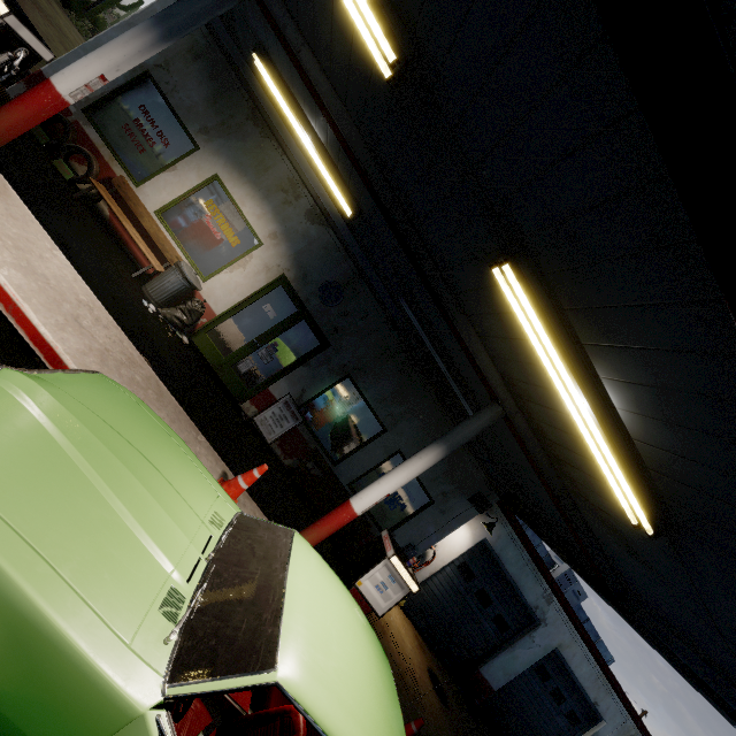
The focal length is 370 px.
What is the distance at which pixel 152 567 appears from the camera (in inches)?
85.1

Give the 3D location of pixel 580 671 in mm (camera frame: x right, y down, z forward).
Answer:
(6788, 9695, 11773)

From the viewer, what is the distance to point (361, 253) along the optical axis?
8297 millimetres

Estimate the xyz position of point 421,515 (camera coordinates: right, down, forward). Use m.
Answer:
(1.37, 3.80, 9.45)

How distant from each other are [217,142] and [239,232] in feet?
6.17

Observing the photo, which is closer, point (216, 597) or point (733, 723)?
point (216, 597)

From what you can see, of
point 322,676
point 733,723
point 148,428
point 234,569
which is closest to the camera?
point 322,676

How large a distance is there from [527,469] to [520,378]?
2995 millimetres

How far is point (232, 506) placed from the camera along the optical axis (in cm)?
341

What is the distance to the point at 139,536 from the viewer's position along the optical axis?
2.21m

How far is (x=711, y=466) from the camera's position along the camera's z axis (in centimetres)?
253

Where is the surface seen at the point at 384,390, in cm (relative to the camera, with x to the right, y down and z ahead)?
(41, 55, 895)

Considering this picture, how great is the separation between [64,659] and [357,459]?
7633mm

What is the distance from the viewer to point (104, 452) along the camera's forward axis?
237cm

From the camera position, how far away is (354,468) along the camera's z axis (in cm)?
908

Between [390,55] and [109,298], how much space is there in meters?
5.55

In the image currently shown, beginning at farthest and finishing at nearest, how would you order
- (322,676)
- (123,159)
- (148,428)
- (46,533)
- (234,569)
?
(123,159), (148,428), (234,569), (322,676), (46,533)

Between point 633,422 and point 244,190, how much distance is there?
323 inches

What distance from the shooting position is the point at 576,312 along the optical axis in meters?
2.85

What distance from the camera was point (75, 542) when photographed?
1839mm

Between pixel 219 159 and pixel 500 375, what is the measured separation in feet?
24.1

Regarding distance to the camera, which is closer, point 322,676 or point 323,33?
point 322,676

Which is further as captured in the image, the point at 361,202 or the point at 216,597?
the point at 361,202
